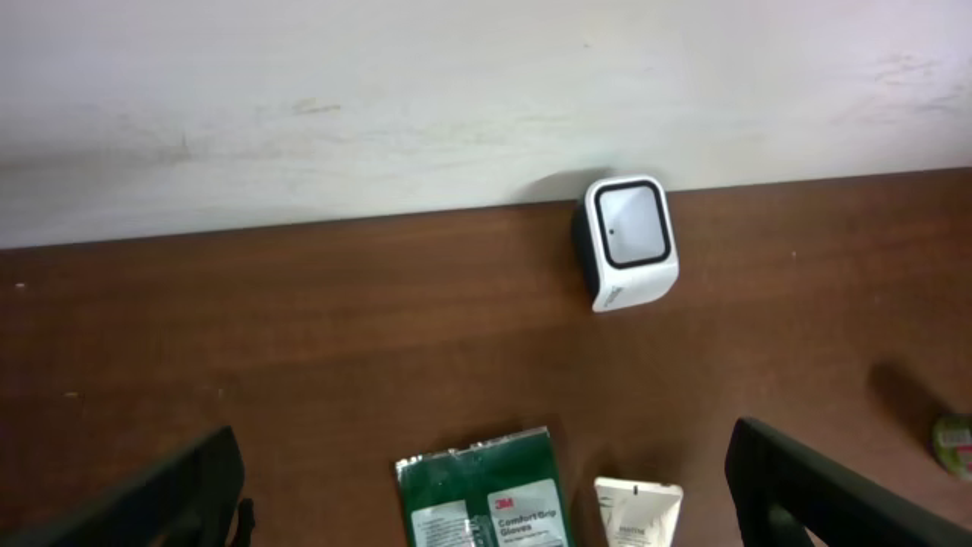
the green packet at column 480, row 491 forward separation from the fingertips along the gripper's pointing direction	23.7 cm
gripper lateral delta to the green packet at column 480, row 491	0.8 cm to the left
